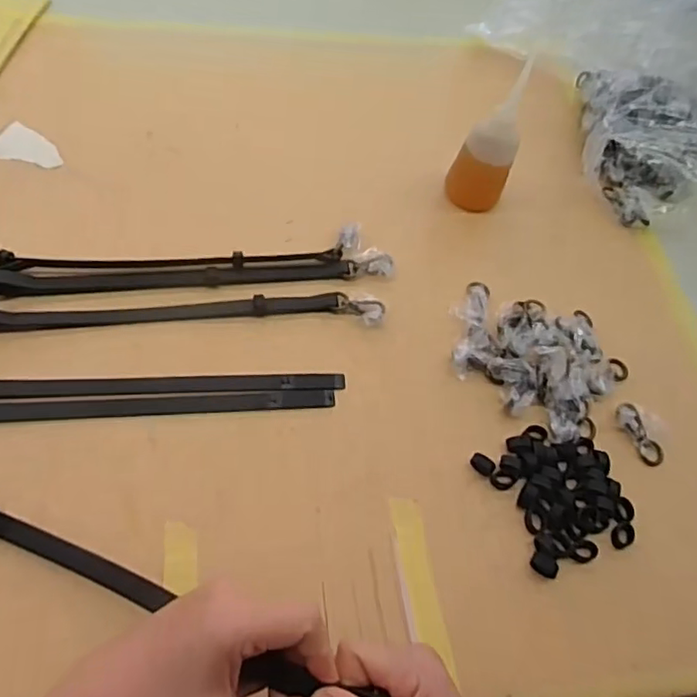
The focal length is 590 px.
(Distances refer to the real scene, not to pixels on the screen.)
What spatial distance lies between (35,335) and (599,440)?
0.514 meters

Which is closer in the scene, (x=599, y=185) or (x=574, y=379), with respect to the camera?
(x=574, y=379)

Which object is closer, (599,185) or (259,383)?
(259,383)

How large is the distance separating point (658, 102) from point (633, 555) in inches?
20.97

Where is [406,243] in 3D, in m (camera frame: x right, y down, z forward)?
(0.063, -0.115, 0.631)

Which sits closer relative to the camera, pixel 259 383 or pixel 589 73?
pixel 259 383

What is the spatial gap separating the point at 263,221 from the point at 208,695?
444mm

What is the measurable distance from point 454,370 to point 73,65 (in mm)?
583

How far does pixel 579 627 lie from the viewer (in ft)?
1.522

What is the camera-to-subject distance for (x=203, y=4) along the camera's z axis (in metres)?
0.960

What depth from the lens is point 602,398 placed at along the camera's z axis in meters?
0.555

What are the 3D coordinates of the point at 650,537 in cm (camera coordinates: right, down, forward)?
(24.5, 15.1, 50.1)

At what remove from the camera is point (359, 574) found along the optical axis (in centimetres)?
46.5

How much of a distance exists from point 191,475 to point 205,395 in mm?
73

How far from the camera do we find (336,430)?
0.521m

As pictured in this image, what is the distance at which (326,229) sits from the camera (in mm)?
630

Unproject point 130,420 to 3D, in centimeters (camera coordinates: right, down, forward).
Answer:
(-18.2, 5.9, 49.6)

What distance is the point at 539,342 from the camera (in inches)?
22.45

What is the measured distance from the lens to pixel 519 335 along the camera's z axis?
22.24 inches

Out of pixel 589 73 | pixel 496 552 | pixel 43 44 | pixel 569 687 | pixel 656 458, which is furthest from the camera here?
pixel 589 73

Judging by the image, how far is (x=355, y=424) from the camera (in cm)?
52.7

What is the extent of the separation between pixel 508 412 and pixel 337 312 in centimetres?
18.3

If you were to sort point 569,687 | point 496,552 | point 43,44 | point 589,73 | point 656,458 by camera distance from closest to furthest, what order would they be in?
1. point 569,687
2. point 496,552
3. point 656,458
4. point 43,44
5. point 589,73
